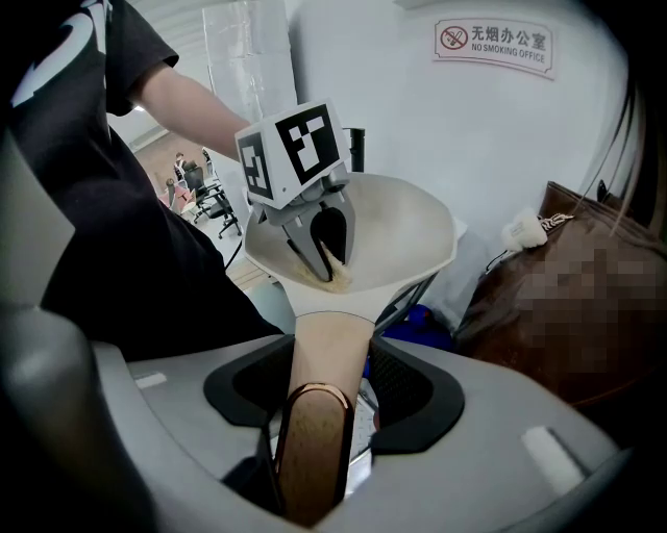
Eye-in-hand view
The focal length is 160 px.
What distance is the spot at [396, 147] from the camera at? 15.4 inches
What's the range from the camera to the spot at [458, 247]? 14.2 inches
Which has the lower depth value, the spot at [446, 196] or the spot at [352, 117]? the spot at [446, 196]
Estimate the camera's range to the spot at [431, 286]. 18.8 inches
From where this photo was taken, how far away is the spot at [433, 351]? 2.8 inches
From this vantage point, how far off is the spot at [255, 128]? 3.1 inches
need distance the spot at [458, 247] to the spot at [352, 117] 22.0 inches
